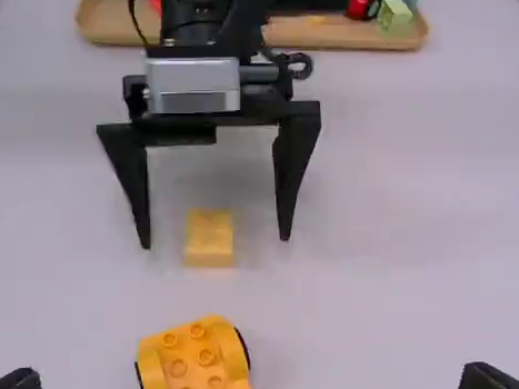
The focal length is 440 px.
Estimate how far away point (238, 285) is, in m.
0.291
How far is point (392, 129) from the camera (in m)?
0.391
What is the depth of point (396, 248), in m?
0.316
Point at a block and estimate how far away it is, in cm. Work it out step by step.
Position in the image: (209, 248)
Edges: (208, 210), (208, 267)
Span in the image = 267 - 210 = 57 px
Real span ≈ 4.0 cm
Distance = focal length · real span / span in the image = 440 · 4.0 / 57 = 30.9 cm
